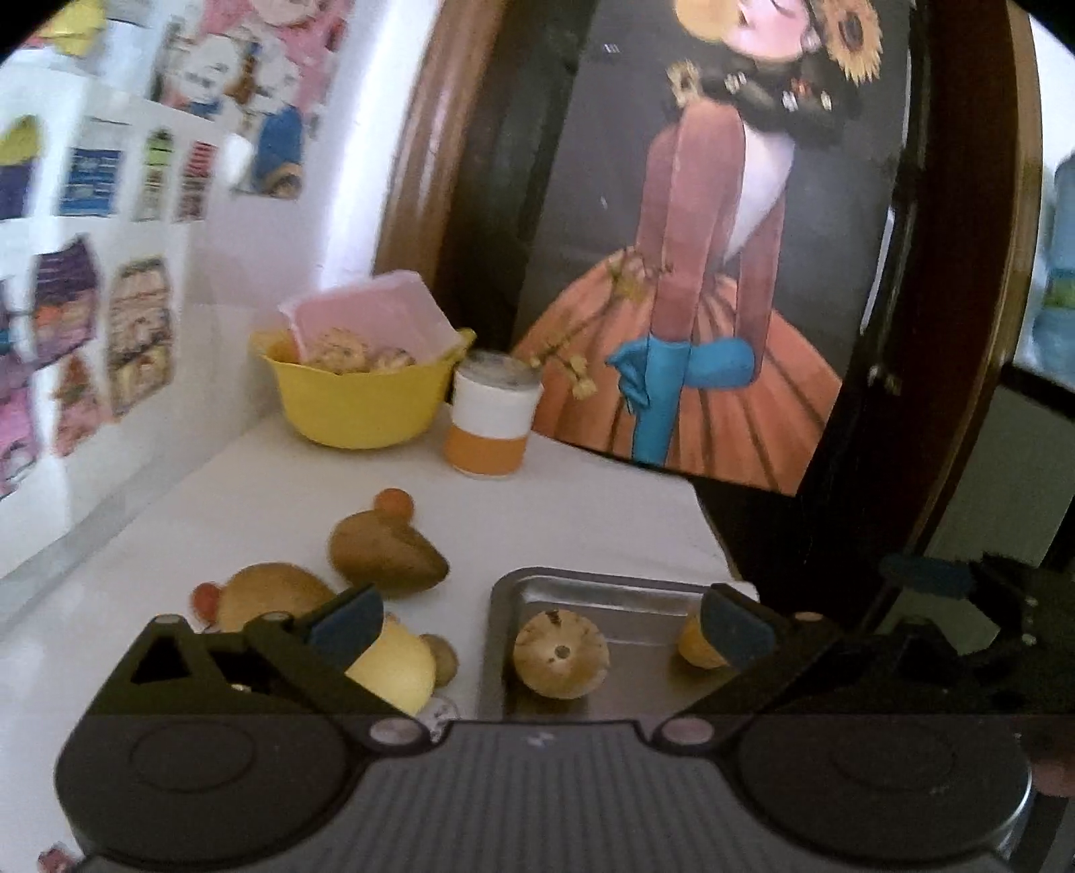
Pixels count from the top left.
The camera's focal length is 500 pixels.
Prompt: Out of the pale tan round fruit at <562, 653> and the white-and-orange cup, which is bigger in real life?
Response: the white-and-orange cup

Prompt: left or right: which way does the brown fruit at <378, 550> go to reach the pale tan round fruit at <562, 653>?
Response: right

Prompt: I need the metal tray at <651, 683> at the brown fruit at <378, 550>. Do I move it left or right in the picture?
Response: left

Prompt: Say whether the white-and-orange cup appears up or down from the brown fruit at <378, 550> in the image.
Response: up

